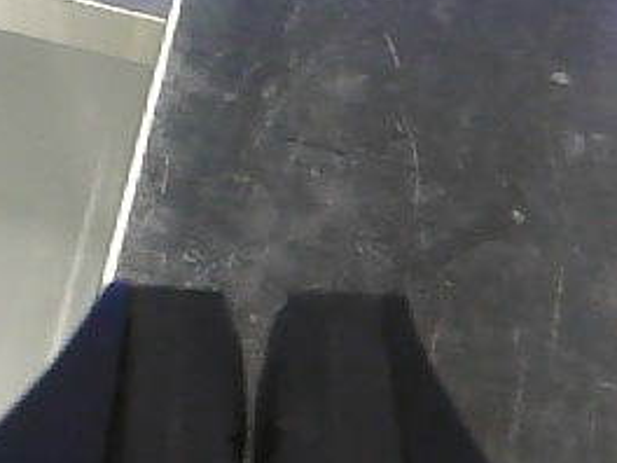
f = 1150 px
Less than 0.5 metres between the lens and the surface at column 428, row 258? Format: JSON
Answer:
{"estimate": true}
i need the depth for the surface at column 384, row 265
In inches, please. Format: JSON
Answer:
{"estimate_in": 9.9}
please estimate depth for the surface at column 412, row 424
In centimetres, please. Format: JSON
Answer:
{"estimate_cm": 10.0}
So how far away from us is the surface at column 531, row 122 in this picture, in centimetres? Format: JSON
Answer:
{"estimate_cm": 27.4}
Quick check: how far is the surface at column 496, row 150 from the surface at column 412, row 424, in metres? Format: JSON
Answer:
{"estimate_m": 0.176}
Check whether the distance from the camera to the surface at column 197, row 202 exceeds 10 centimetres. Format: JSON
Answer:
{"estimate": true}
